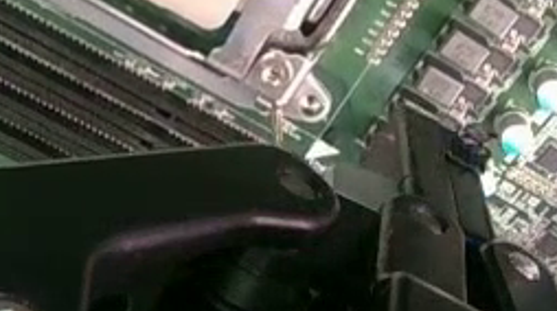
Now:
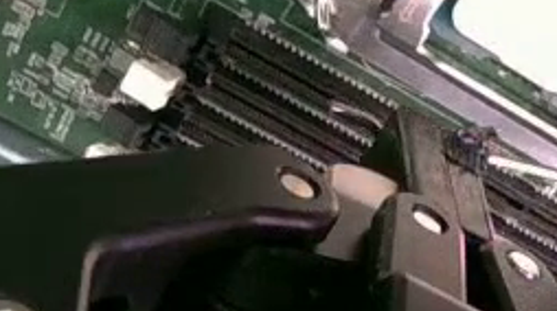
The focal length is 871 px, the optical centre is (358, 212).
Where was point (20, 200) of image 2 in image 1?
on the gripper
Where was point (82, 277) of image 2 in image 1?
on the gripper
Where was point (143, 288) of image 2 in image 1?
on the gripper
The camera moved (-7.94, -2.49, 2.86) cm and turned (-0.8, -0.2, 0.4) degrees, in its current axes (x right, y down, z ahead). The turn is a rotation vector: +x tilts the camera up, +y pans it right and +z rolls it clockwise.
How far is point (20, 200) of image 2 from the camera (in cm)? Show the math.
Same point in image 1: it moves with the camera, so can't triangulate
Estimated depth ≈ 8.4 cm
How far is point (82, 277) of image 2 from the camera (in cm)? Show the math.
Same point in image 1: it moves with the camera, so can't triangulate
Estimated depth ≈ 7.9 cm
